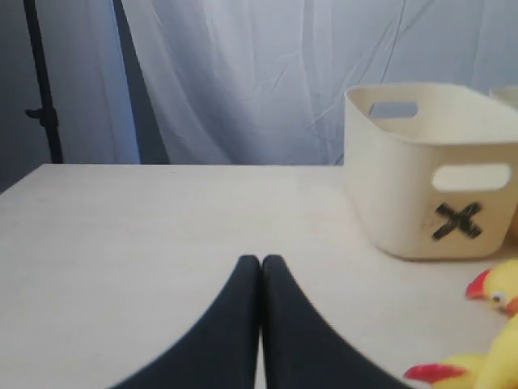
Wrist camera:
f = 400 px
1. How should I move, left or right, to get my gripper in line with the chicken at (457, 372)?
right
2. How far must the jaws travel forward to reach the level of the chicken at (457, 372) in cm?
10.6 cm
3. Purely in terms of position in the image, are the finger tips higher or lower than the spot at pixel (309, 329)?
higher
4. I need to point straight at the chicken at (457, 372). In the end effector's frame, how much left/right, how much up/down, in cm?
right by 13.2 cm, down by 14.6 cm
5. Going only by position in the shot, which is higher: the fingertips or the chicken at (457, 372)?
the fingertips
